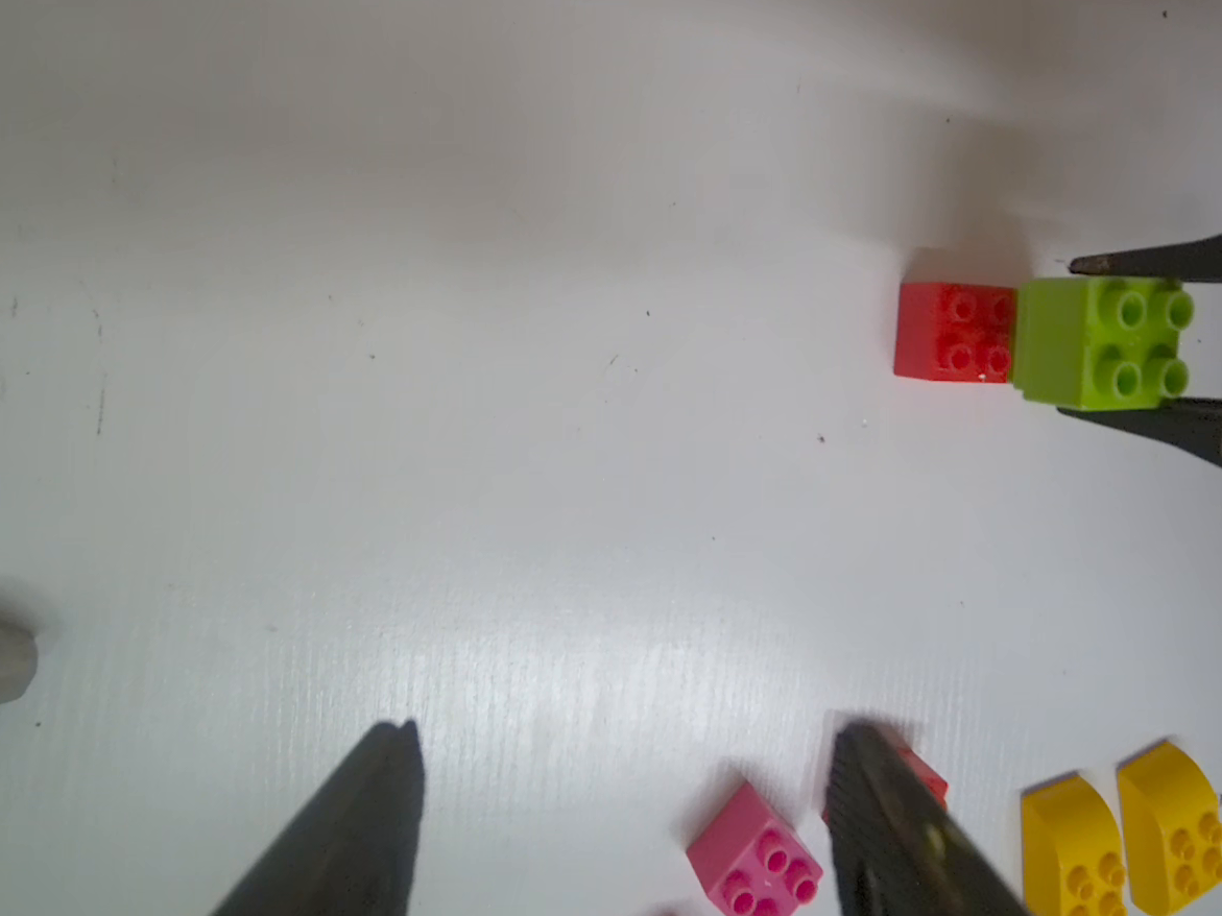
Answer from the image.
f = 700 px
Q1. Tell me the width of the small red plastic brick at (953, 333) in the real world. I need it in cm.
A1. 3.8cm.

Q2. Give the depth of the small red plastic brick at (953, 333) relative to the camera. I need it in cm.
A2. 24.2cm.

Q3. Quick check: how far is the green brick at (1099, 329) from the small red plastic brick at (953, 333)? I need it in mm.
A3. 43mm.

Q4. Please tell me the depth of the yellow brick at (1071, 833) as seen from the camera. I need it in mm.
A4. 277mm.

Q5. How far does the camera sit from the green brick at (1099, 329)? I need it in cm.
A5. 21.3cm.

